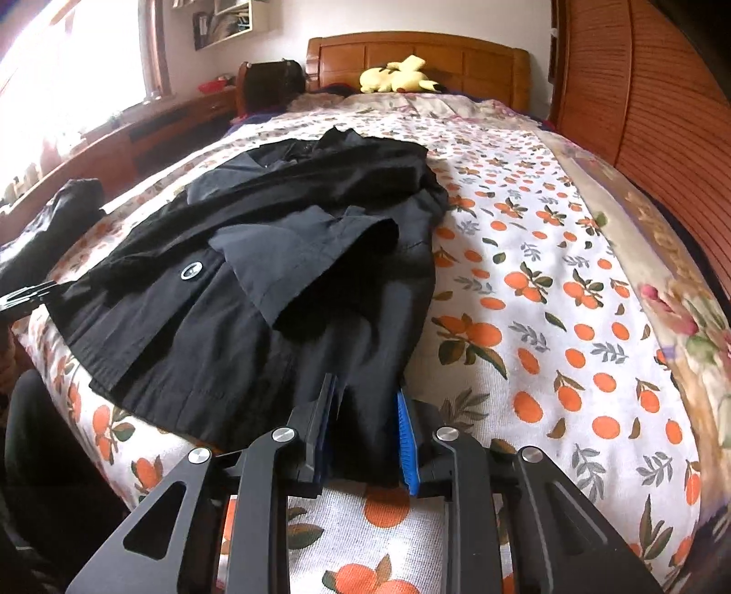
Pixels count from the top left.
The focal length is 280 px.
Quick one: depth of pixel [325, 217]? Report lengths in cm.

24.6 centimeters

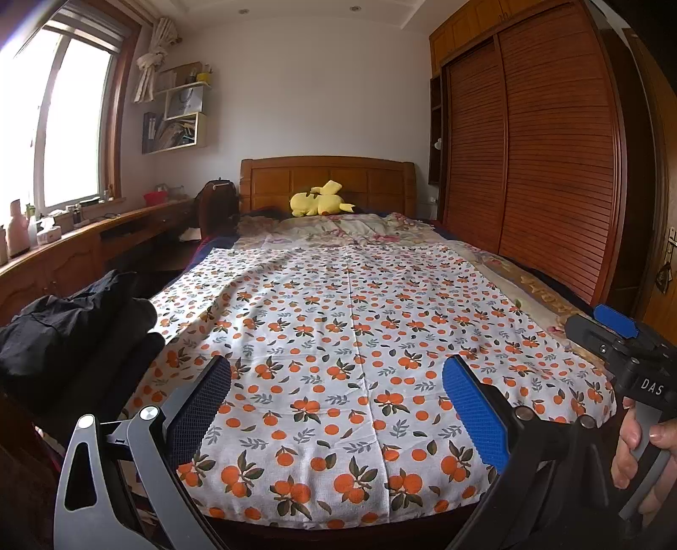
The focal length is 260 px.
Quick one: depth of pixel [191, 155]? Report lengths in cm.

185.7 centimeters

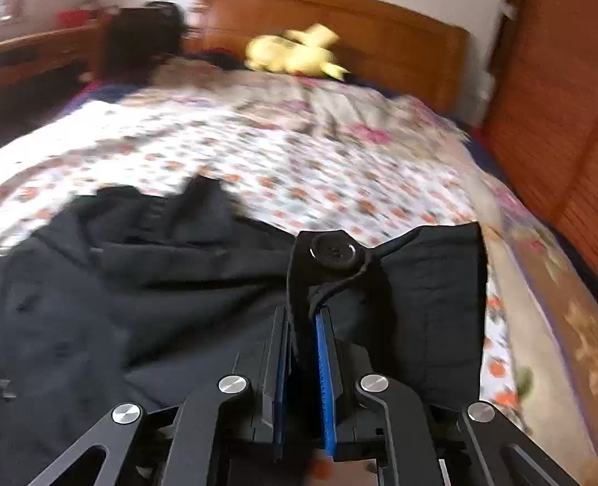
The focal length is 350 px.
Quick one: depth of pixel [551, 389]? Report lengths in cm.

32.4 centimeters

